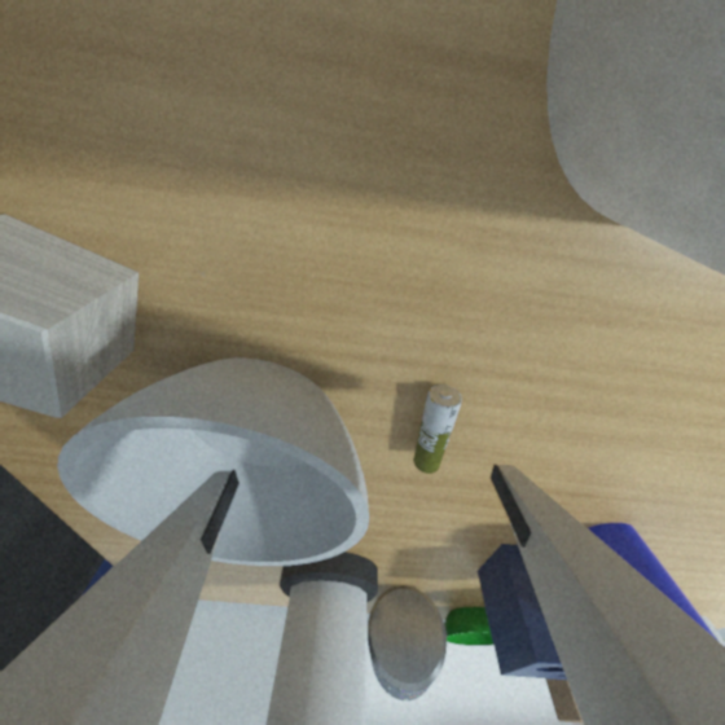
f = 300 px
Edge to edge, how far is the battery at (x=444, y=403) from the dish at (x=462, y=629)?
298 millimetres
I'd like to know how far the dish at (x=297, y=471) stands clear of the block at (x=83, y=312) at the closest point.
8 millimetres
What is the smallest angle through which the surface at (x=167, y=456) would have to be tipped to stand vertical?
23 degrees
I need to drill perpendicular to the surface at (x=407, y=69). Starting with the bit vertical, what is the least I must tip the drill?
0 degrees
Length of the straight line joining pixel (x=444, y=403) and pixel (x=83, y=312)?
125 millimetres
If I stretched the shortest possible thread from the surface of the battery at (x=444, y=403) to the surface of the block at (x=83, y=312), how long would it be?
119 millimetres
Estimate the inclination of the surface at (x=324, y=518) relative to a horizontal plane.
75 degrees
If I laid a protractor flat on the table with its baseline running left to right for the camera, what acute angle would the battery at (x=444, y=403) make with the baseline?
88 degrees
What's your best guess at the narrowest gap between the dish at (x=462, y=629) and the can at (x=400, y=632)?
13 millimetres
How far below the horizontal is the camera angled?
51 degrees
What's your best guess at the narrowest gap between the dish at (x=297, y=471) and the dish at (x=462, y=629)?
299 millimetres
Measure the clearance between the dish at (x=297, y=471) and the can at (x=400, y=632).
203 millimetres
